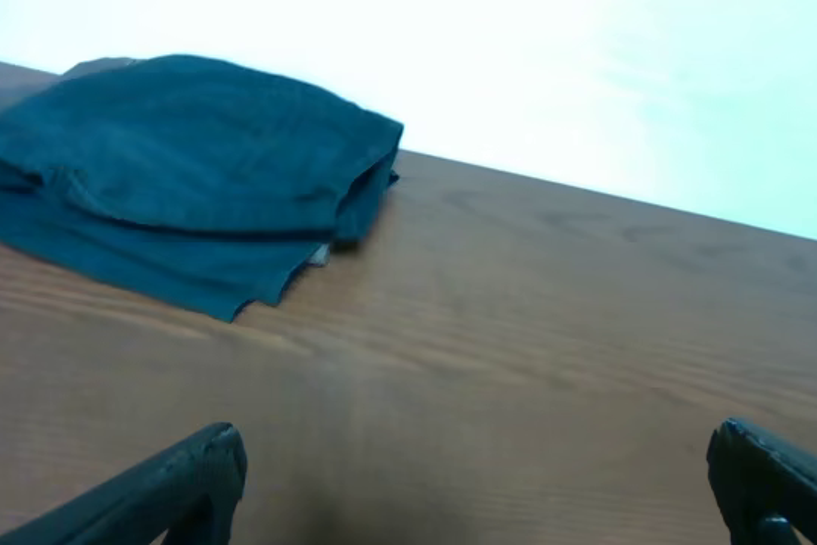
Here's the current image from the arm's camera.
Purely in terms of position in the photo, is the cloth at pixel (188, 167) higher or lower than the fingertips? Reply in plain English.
The cloth at pixel (188, 167) is higher in the photo.
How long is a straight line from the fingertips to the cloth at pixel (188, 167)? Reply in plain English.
It measures 34.7 cm.
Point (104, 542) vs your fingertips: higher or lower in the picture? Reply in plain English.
Point (104, 542) is lower in the picture.
